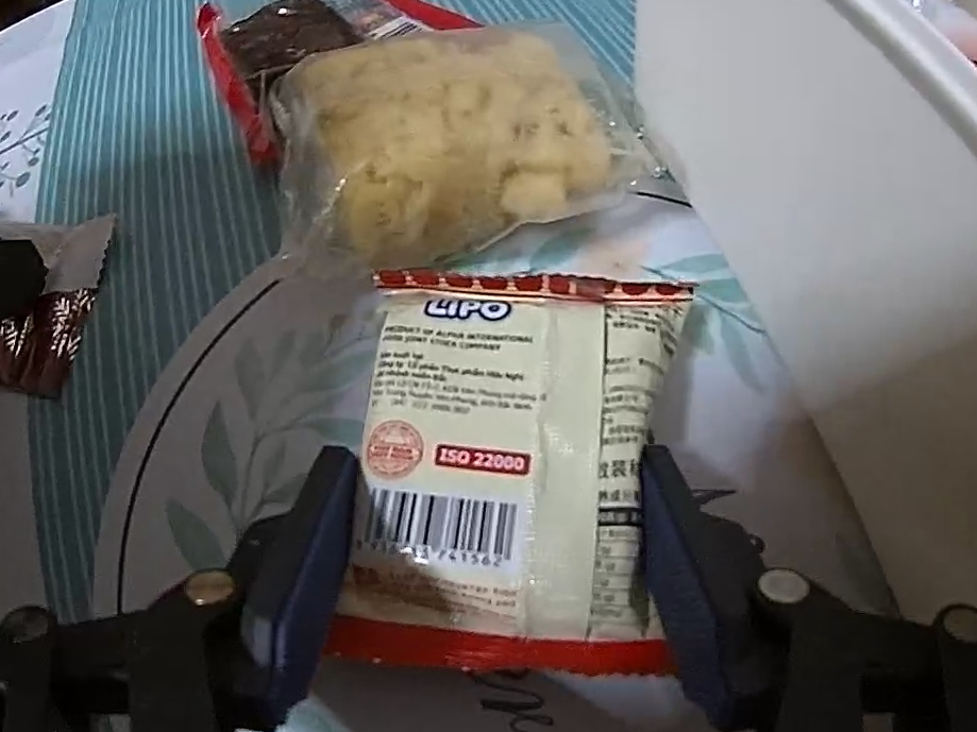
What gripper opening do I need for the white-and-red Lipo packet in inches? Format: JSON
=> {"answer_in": 2.0}
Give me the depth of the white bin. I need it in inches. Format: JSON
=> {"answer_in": 3.4}
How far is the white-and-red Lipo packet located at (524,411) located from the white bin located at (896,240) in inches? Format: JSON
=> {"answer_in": 2.8}
